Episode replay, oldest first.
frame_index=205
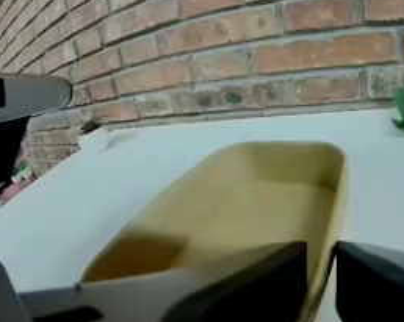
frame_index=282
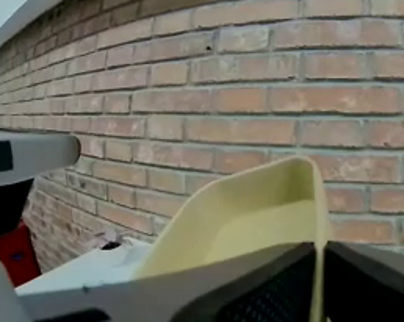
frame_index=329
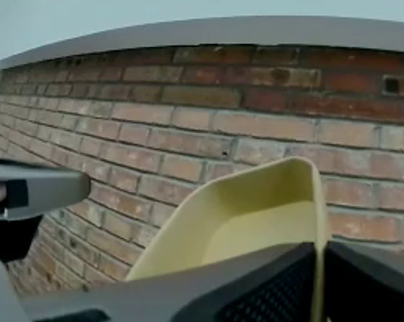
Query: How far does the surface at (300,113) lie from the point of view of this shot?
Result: About 434 mm
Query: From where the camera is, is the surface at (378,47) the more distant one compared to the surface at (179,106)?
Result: No
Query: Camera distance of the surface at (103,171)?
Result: About 710 mm
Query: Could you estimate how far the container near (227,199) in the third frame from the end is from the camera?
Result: About 200 mm
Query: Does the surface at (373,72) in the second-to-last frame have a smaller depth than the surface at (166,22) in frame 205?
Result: Yes
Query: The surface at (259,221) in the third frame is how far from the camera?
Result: About 185 mm
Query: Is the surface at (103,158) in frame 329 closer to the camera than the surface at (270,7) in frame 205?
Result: No
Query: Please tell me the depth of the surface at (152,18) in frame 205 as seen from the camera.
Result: About 425 mm
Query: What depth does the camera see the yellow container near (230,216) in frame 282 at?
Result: About 199 mm
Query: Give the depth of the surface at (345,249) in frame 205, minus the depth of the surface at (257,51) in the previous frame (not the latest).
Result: -314 mm
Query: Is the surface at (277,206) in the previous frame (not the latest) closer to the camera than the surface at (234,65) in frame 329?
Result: Yes
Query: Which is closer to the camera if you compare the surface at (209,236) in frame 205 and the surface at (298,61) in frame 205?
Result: The surface at (209,236) in frame 205
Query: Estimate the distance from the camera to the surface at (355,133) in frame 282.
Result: About 318 mm
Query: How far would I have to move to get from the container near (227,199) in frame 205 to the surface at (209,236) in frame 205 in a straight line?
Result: About 34 mm
